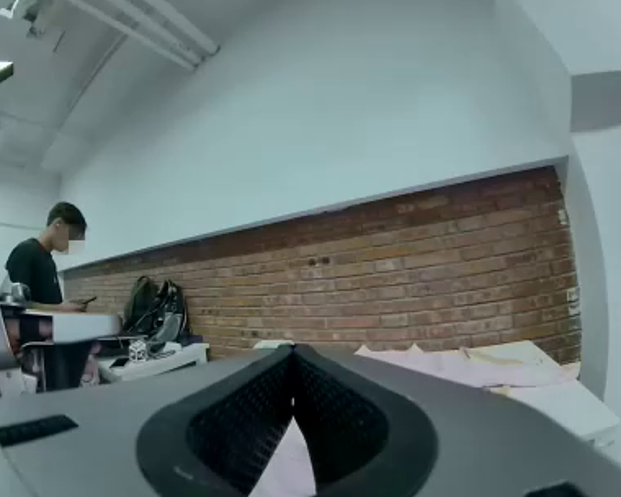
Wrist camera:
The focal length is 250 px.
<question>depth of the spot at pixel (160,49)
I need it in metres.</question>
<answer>The camera is 1.249 metres from the spot at pixel (160,49).</answer>
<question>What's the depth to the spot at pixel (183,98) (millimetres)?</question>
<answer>The spot at pixel (183,98) sits about 1527 millimetres away.</answer>
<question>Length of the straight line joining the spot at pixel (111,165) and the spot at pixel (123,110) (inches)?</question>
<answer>Straight line: 26.7 inches.</answer>
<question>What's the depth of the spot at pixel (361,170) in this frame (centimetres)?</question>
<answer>96.6 centimetres from the camera.</answer>
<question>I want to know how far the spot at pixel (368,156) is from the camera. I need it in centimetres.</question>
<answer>It's 95.6 centimetres away.</answer>
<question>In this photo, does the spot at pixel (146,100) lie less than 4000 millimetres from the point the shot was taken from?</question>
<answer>yep</answer>
